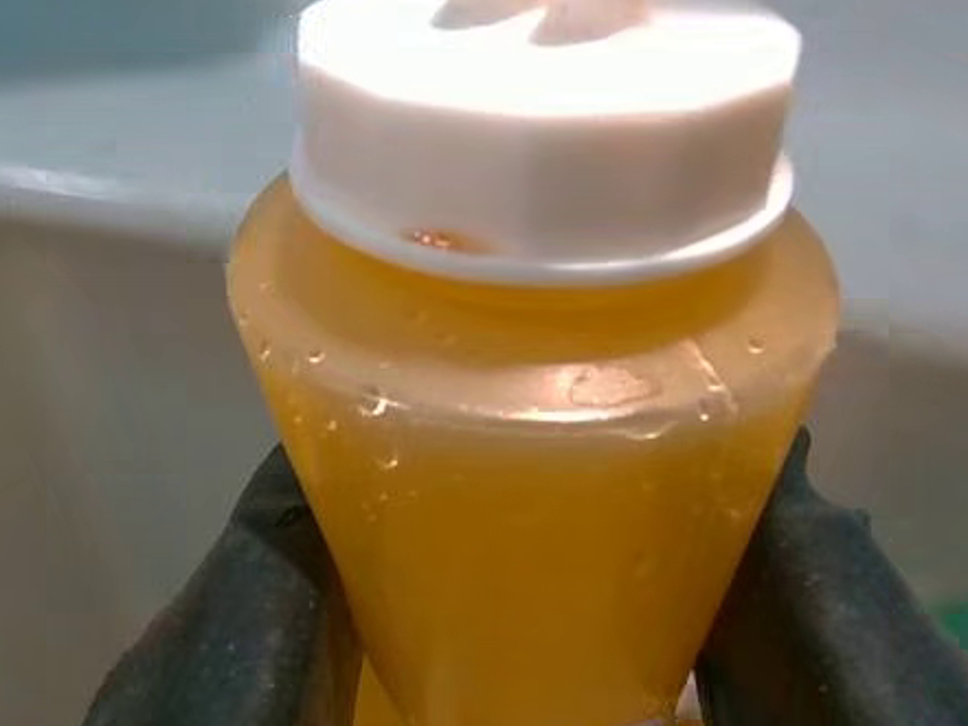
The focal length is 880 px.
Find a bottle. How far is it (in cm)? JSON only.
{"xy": [534, 295], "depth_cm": 5.8}
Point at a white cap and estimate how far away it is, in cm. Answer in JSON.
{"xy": [538, 143], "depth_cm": 5.3}
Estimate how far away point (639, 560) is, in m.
0.063
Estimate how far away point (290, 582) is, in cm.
6.4
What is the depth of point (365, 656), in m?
0.079
